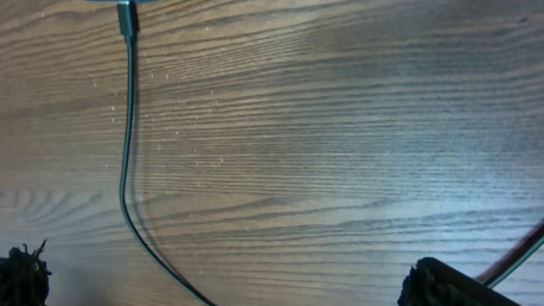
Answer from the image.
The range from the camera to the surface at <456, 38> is 18.6 cm.
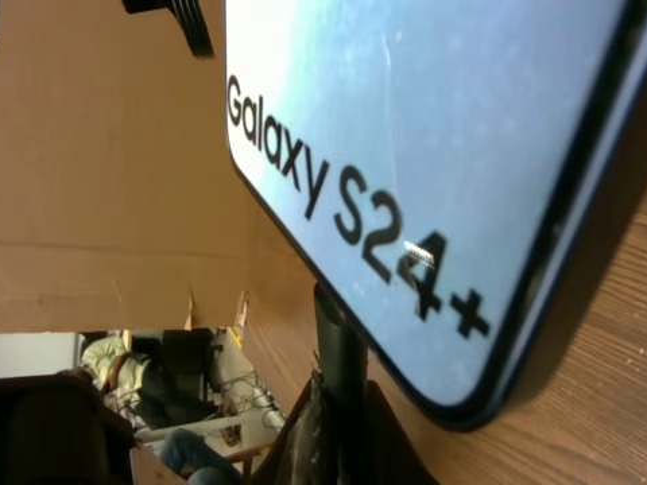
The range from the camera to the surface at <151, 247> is 82.0 cm.
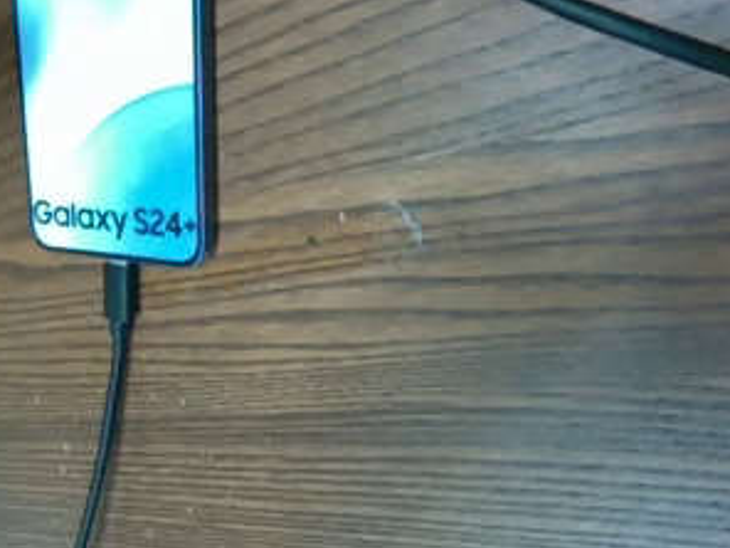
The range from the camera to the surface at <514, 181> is 22.5 cm.
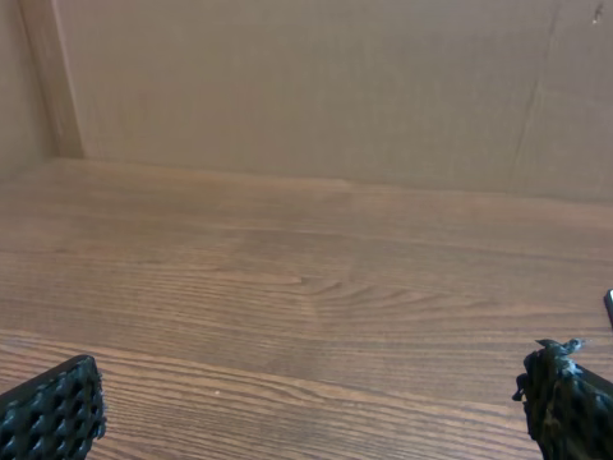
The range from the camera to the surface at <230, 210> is 53.5 cm.
